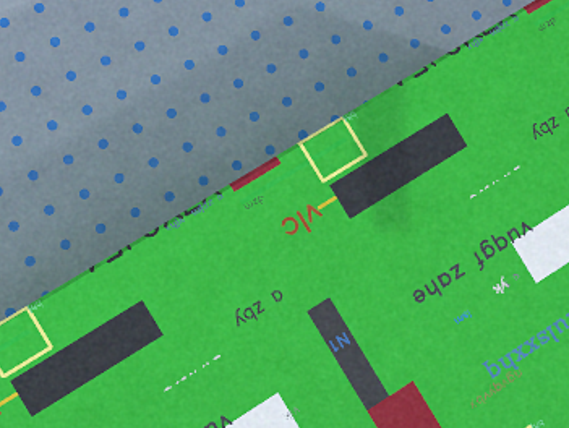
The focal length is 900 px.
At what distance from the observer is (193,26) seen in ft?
0.807

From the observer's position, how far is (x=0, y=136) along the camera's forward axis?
0.234 meters

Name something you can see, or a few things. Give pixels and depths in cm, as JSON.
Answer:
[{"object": "box", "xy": [342, 373], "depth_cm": 18.3}]

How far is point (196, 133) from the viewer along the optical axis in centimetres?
24.4

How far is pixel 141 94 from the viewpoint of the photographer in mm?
242

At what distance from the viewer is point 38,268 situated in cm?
23.3

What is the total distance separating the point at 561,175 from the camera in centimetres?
19.5

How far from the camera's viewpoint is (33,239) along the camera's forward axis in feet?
0.765

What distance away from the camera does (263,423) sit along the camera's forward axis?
0.179 m
